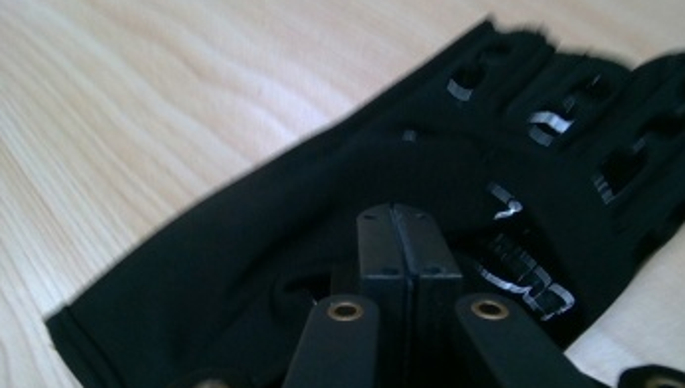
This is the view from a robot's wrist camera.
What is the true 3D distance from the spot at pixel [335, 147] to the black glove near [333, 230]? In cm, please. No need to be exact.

3 cm

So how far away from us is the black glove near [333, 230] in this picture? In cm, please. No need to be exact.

13 cm

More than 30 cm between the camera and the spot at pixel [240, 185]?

no

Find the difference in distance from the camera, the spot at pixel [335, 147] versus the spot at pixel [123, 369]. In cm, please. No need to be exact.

5 cm

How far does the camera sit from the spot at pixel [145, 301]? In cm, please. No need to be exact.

11 cm

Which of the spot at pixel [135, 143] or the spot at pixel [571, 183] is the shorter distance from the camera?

the spot at pixel [571, 183]

